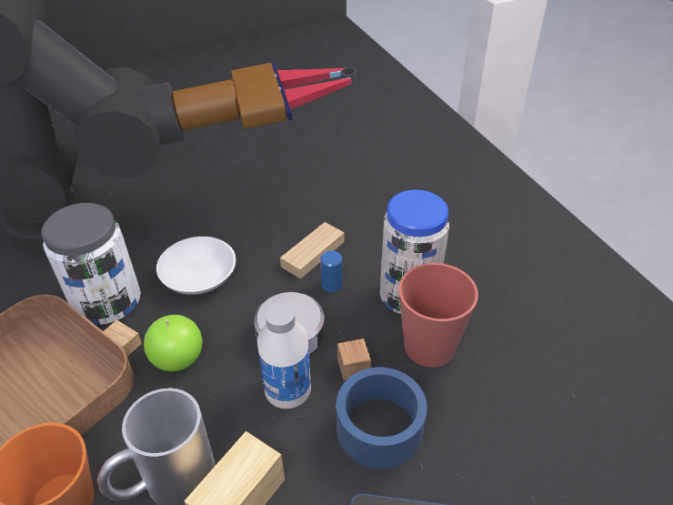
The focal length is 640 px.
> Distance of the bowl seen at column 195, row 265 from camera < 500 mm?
no
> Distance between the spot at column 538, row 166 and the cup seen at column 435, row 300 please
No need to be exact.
1940 mm
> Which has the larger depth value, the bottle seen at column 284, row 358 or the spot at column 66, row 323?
the spot at column 66, row 323
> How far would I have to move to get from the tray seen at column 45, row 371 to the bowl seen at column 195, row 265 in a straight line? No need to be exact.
231 mm
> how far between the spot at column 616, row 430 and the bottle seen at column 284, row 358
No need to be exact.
373 mm
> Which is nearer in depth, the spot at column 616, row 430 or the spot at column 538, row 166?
the spot at column 616, row 430
